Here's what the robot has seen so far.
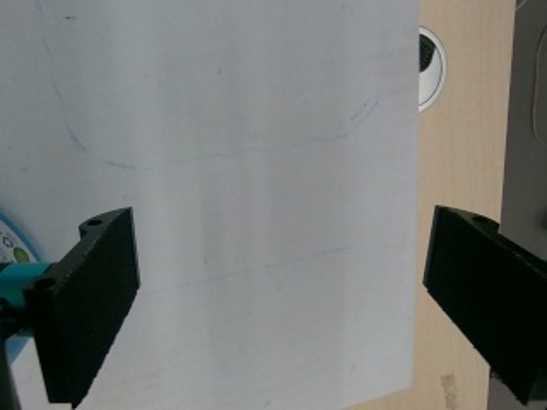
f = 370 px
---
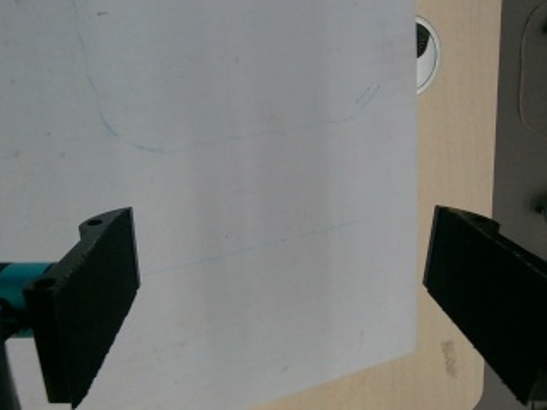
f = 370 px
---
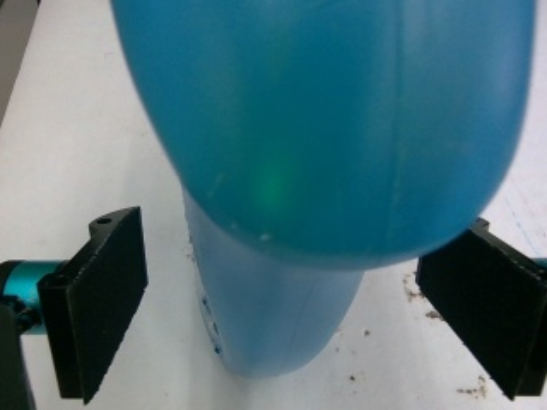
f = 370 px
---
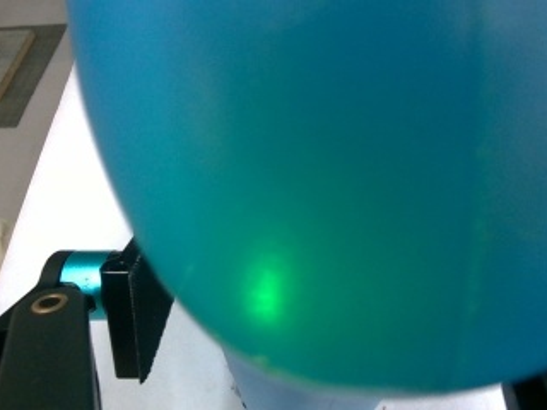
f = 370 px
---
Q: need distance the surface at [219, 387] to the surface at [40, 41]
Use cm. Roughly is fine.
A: about 182 centimetres
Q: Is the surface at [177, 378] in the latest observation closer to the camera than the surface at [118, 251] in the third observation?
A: no
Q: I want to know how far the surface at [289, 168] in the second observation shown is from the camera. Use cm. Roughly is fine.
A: about 24 centimetres
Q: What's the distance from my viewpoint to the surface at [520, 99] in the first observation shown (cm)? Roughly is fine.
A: about 114 centimetres
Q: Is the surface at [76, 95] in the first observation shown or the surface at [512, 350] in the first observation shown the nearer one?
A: the surface at [512, 350] in the first observation shown
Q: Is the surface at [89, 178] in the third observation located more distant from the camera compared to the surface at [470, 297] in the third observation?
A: yes
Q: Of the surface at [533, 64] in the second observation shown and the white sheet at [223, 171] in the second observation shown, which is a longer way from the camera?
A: the surface at [533, 64] in the second observation shown
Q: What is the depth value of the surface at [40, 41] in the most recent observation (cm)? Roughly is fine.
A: about 149 centimetres
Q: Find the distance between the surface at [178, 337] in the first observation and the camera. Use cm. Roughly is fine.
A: about 22 centimetres
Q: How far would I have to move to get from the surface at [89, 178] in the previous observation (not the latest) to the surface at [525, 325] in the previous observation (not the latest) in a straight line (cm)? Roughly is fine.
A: about 21 centimetres
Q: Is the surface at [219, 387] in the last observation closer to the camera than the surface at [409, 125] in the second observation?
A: yes
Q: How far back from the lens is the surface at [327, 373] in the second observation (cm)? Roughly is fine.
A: about 29 centimetres
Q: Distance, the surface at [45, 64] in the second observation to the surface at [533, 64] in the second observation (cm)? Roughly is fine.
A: about 139 centimetres
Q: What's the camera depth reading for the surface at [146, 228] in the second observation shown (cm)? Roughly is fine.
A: about 22 centimetres
